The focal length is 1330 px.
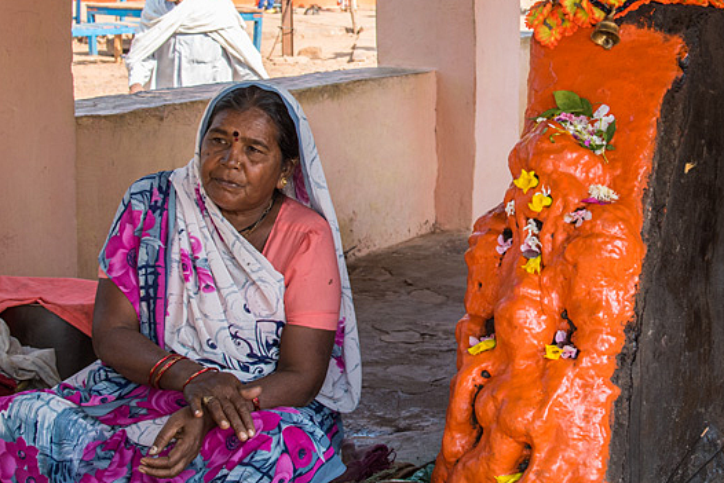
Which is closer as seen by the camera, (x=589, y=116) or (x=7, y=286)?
(x=589, y=116)

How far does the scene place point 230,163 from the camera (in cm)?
345

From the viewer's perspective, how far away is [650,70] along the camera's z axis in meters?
2.78

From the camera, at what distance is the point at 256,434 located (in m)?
3.37

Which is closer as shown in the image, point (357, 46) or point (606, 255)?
point (606, 255)

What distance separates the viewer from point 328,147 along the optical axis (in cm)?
625

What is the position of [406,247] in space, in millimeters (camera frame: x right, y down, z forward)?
(230, 27, 6788)

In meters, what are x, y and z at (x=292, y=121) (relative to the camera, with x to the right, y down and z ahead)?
(-0.18, -0.32, 3.56)

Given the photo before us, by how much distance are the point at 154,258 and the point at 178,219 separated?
0.12m

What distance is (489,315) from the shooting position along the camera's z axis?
292 centimetres

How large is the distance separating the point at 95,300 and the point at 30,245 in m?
1.06

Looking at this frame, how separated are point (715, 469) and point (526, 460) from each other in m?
0.45

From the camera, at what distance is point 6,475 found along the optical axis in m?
3.51

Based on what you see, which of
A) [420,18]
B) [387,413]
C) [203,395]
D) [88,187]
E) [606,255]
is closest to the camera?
[606,255]

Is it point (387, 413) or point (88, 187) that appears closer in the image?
point (387, 413)

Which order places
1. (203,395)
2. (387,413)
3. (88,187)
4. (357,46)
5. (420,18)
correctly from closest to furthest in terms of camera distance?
(203,395) < (387,413) < (88,187) < (420,18) < (357,46)

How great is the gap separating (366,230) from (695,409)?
3849 mm

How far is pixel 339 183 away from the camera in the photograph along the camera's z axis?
639 centimetres

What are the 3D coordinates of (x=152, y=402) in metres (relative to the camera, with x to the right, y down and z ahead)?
(-0.53, 0.41, 3.52)

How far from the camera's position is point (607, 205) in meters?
2.76

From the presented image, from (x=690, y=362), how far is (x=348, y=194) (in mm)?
3739

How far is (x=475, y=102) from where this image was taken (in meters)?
6.95

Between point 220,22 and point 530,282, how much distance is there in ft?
19.3
